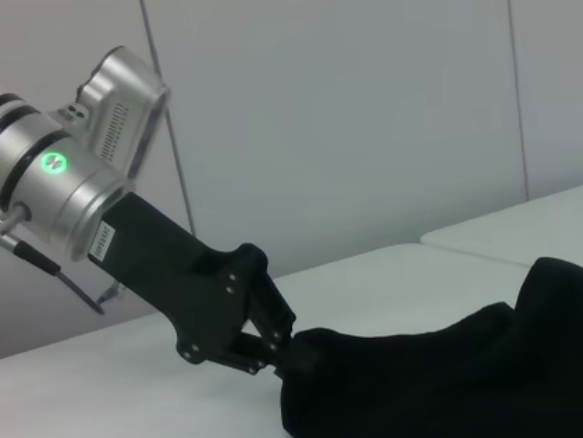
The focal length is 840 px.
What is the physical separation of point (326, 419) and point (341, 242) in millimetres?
439

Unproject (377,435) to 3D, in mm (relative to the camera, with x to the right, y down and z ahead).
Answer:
(44, 112, 428)

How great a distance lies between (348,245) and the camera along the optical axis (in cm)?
89.2

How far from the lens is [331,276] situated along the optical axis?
0.782 m

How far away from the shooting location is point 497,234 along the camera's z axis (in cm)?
82.4

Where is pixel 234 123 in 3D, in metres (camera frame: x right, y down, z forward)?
(-0.055, -0.093, 0.827)

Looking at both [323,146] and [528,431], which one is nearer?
[528,431]

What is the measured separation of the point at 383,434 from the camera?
42.9cm

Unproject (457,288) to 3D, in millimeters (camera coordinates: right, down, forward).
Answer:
(134, 56, 674)

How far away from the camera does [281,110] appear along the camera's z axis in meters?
0.842

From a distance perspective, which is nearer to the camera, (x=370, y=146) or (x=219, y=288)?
(x=219, y=288)

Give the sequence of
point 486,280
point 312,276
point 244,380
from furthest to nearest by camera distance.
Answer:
point 312,276, point 486,280, point 244,380

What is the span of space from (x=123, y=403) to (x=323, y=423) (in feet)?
0.544

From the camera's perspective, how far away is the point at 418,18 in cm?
88.0

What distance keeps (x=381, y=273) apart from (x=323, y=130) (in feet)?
0.594

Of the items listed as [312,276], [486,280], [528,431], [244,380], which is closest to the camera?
[528,431]

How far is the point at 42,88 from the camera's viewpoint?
0.759 metres

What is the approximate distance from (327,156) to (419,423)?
0.468 metres

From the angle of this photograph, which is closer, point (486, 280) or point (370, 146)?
point (486, 280)

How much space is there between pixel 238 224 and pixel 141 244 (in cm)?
36.9

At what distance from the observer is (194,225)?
2.717ft

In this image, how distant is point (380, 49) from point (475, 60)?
114 millimetres

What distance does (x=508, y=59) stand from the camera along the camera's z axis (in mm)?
926
